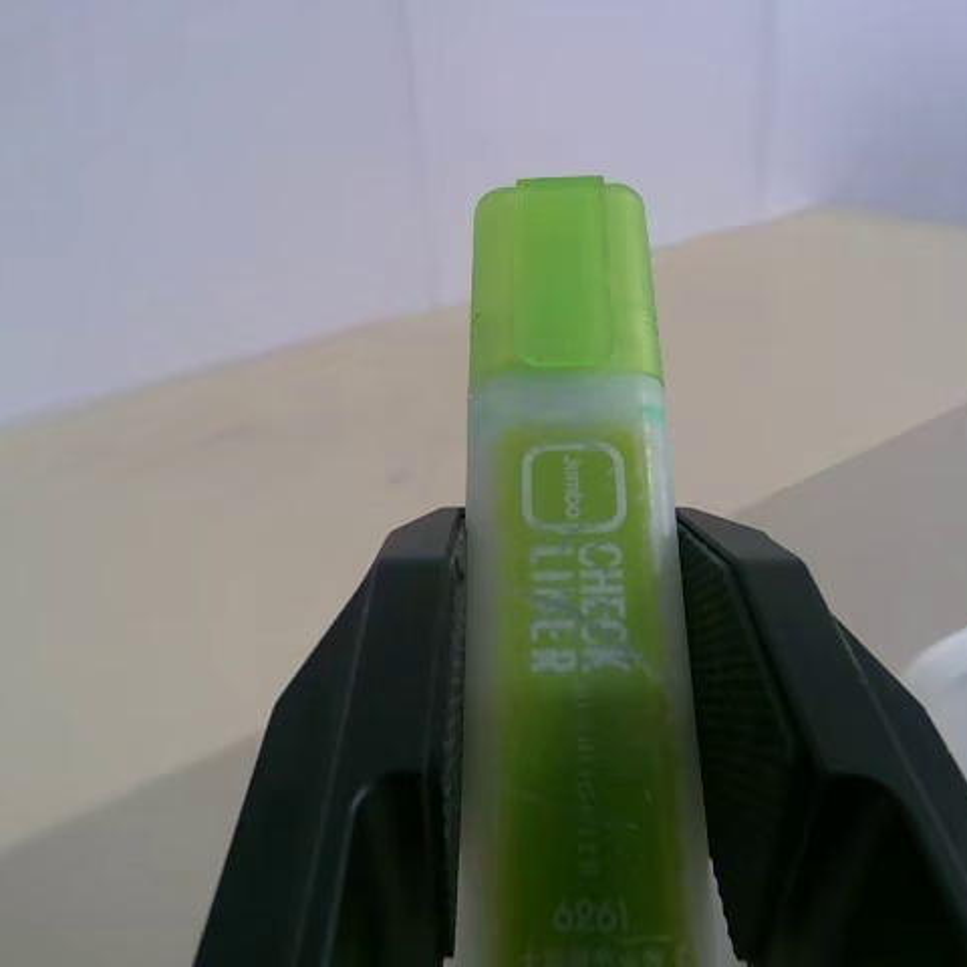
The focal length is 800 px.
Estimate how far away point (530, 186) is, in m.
0.110
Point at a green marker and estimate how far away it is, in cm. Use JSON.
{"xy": [583, 835], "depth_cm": 7.4}
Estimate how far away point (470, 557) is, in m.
0.087
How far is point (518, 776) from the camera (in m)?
0.076
